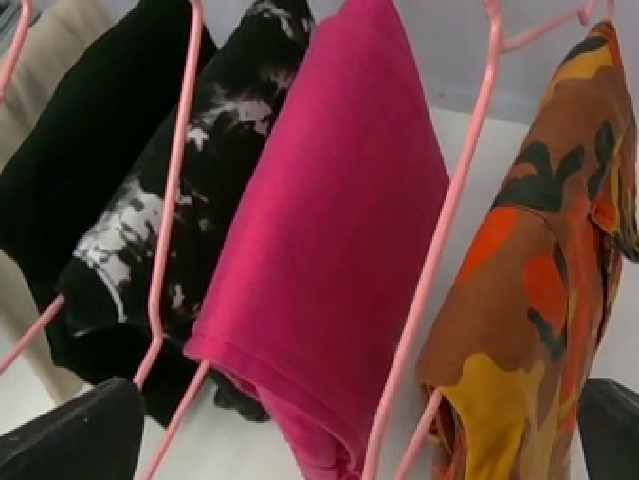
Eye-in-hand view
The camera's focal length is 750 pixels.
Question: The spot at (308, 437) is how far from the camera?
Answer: approx. 0.419 m

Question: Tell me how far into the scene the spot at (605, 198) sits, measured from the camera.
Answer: approx. 0.403 m

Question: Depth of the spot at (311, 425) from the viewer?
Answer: approx. 0.413 m

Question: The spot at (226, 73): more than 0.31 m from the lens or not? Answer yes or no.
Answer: yes

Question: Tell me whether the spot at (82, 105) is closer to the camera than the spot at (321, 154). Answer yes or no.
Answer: no

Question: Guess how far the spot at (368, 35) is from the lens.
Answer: approx. 0.437 m

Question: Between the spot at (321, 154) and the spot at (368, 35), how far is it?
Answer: approx. 0.082 m

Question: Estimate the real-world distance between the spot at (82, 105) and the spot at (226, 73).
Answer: approx. 0.096 m

